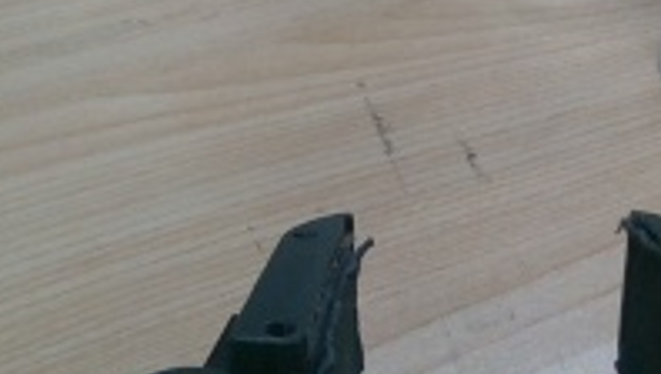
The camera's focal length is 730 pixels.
[request] When you look at this picture and think about how far things are from the camera, which would you say is nearer, the point at [78, 75] or the point at [292, 198]?
[reply] The point at [292, 198] is closest.
[request] What distance is the point at [345, 188] from the camera at? Report lengths in cm.
[reply] Close to 20.2 cm.
[request] what is distance of the point at [505, 295] to the camera
Report lengths in cm.
[reply] Looks like 17.8 cm.
